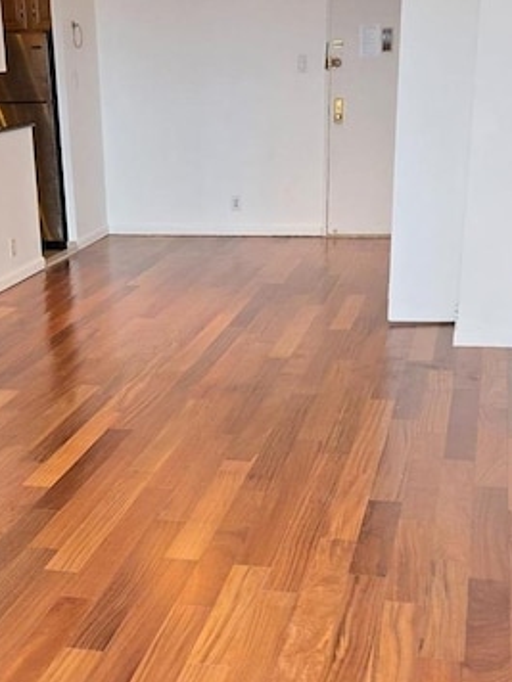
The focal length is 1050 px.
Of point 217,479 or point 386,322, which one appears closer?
point 217,479

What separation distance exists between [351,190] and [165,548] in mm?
5411

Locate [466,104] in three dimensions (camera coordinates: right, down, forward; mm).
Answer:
(1052, -1179, 5530)

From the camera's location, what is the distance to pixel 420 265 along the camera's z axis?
5773 mm

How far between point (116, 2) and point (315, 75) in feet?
5.40

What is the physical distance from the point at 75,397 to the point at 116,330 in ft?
3.78

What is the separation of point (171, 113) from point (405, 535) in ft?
18.8

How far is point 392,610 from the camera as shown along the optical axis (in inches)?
112

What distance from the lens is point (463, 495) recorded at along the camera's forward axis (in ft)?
11.8

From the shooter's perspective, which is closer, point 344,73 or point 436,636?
point 436,636

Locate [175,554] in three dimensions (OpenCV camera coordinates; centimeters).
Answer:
(-25, 66, 318)

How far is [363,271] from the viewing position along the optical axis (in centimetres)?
713

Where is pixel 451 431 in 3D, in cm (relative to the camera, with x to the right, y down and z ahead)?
(77, 37, 419)

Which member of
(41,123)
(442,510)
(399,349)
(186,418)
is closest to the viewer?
(442,510)

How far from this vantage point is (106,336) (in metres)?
5.68

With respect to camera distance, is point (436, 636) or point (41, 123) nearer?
point (436, 636)

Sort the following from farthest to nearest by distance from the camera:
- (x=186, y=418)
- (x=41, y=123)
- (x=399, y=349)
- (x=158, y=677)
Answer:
1. (x=41, y=123)
2. (x=399, y=349)
3. (x=186, y=418)
4. (x=158, y=677)

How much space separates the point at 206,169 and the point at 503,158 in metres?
3.67

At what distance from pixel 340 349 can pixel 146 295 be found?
169cm

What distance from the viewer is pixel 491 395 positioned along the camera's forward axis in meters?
4.63

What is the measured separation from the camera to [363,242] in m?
8.09

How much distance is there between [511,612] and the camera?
2.83 meters

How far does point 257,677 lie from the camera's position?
8.34 ft
